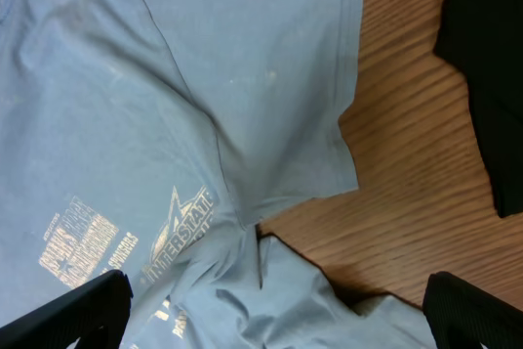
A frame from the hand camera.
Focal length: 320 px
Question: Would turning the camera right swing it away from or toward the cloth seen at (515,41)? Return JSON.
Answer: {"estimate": "toward"}

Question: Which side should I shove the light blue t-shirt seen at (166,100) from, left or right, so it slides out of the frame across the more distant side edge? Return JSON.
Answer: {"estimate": "left"}

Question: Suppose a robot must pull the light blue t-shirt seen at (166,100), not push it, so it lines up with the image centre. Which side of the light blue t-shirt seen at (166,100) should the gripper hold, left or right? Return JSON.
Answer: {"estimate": "right"}

